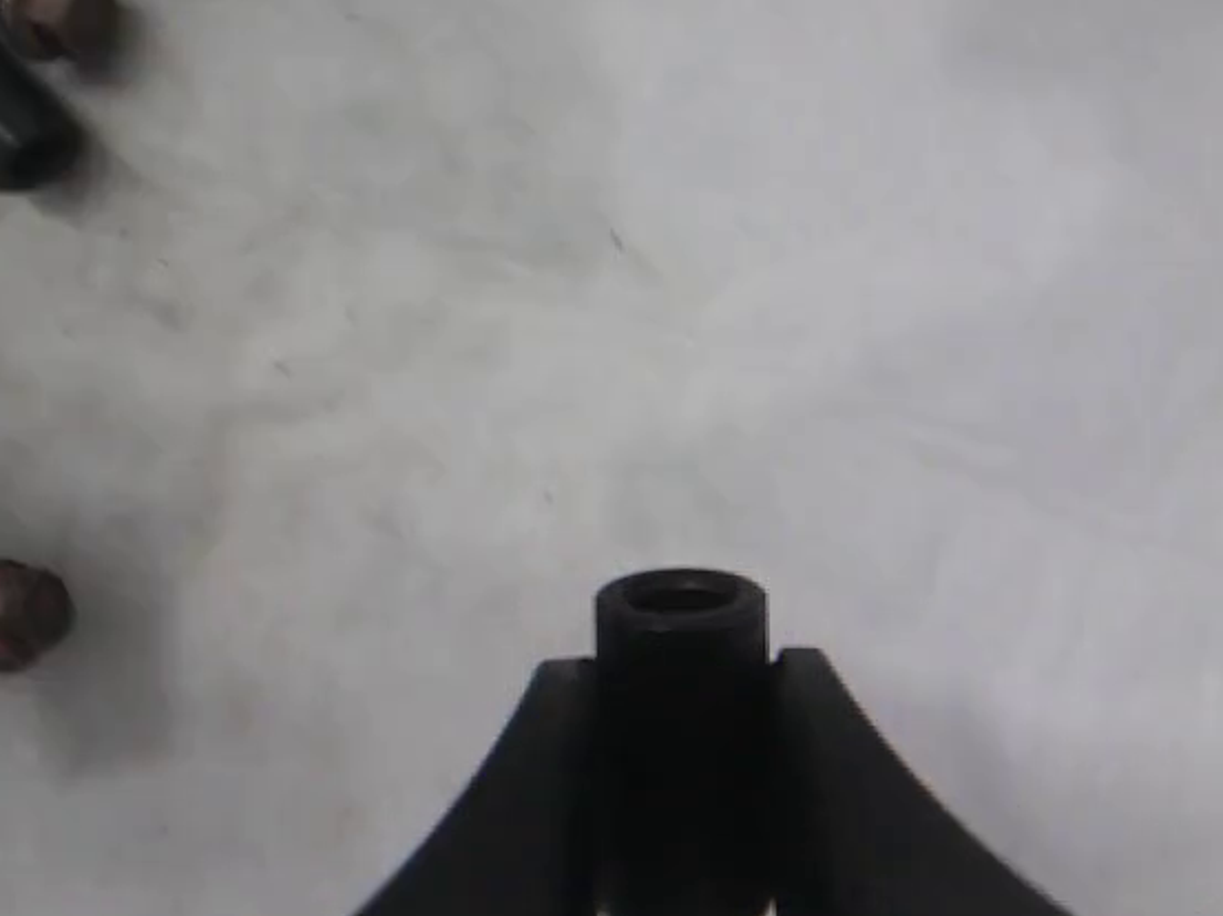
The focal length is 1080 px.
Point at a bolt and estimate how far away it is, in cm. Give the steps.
Position in the image: (16, 607)
Edges: (14, 563), (14, 671)
Span in pixels = 671 − 563 = 108 px
Physical span ≈ 1.8 cm
Depth = focal length × physical span / span in pixels = 1080 × 1.8 / 108 = 18.0 cm
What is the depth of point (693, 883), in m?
0.103
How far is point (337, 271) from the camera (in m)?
0.189
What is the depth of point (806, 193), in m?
0.192
